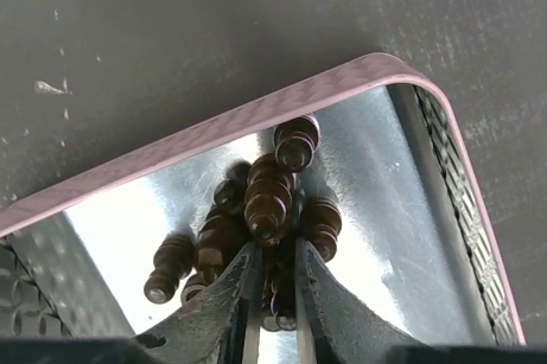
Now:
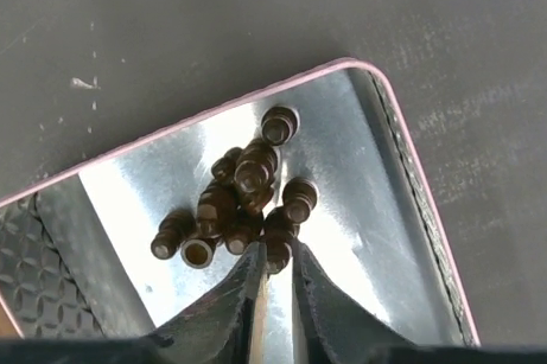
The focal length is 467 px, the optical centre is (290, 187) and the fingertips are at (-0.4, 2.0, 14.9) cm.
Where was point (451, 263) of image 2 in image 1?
[506, 289]
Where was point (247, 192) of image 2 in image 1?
[259, 229]
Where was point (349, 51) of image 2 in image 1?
[381, 44]
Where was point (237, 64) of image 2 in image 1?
[242, 62]
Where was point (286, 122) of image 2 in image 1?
[307, 142]
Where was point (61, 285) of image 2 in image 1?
[41, 323]
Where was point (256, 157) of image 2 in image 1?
[270, 187]
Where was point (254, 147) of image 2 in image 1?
[265, 167]
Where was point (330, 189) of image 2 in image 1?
[356, 210]
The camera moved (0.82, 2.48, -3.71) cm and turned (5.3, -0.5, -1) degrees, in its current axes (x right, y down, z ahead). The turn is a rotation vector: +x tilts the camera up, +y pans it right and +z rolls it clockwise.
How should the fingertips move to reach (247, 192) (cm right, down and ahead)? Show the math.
In image 1: (259, 229)
Lens distortion: small
Without the rotation = (259, 229) rotated by (-5.3, 0.5, 1) degrees = (262, 272)
Disparity in y = 272 - 192 = 80 px
Pixels from centre = 272 - 187 = 85 px
Depth = (focal length * move down - pixels from centre * move ahead) / disparity = (467 * 2.48 - 85 * (-3.71)) / 80 = (1158.16 - (-315.35)) / 80 = 1473.51 / 80 = 18.4 cm
Right of the camera = (x - centre x) * depth / focal length = (247 - 290) * 18.4 / 467 = -1.7 cm
Down from the camera = (y - centre y) * depth / focal length = (192 - 187) * 18.4 / 467 = 0.2 cm
From the fingertips = (right, down, depth) - fingertips = (-1.7, 0.2, 18.4) - (-0.4, 2.0, 14.9) = (-1.3, -1.8, 3.5) cm
Between the fingers? no
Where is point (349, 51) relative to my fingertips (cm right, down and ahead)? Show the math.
In image 1: (381, 44)
Lens distortion: small
Without the rotation = (381, 44) rotated by (-5.3, 0.5, 1) degrees = (385, 91)
Disparity in y = 91 - 51 = 40 px
Pixels from centre = 91 - 187 = -96 px
Depth = (focal length * move down - pixels from centre * move ahead) / disparity = (467 * 2.48 - (-96) * (-3.71)) / 40 = (1158.16 - 356.16) / 40 = 802 / 40 = 20.1 cm
Right of the camera = (x - centre x) * depth / focal length = (349 - 290) * 20.1 / 467 = 2.5 cm
Down from the camera = (y - centre y) * depth / focal length = (51 - 187) * 20.1 / 467 = -5.9 cm
From the fingertips = (right, down, depth) - fingertips = (2.5, -5.9, 20.1) - (-0.4, 2.0, 14.9) = (2.9, -7.9, 5.2) cm
Between the fingers? no
